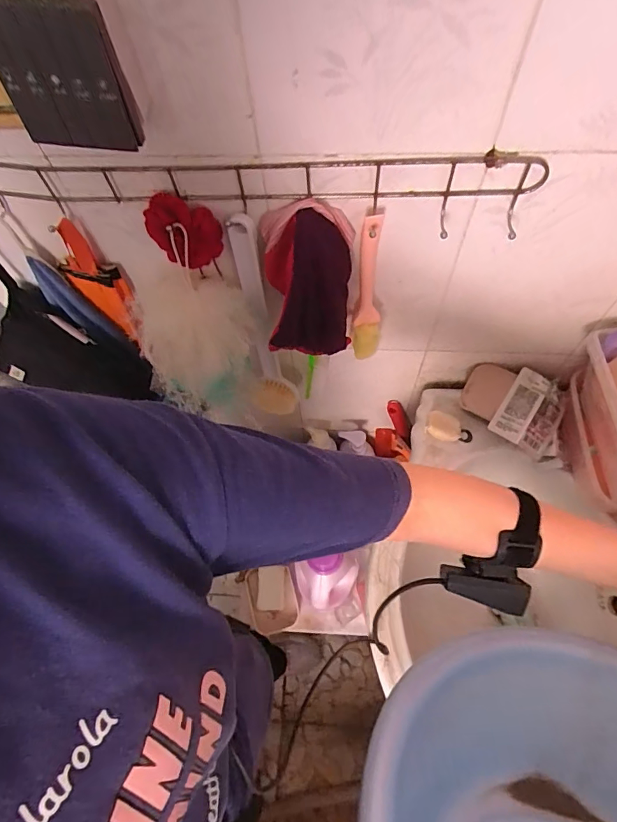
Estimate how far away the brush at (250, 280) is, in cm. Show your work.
Edge pixels: (246, 215), (279, 415)
Physical size across the line of sight: about 26.7 cm
Size in the image = sqrt((279 - 246)^2 + (415 - 215)^2) = 203 px
Focal length: about 440 px
Depth = focal length * physical size / size in the image = 440 * 26.7 / 203 = 57.9 cm
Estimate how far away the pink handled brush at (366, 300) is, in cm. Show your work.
Edge pixels: (373, 212), (363, 359)
Physical size across the line of sight: about 16.5 cm
Size in the image = sqrt((373 - 363)^2 + (359 - 212)^2) = 147 px
Depth = focal length * physical size / size in the image = 440 * 16.5 / 147 = 49.4 cm
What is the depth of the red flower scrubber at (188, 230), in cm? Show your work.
Edge pixels: (143, 214), (223, 247)
Physical size across the line of sight: about 8.9 cm
Size in the image = sqrt((223 - 143)^2 + (247 - 214)^2) = 87 px
Depth = focal length * physical size / size in the image = 440 * 8.9 / 87 = 45.0 cm
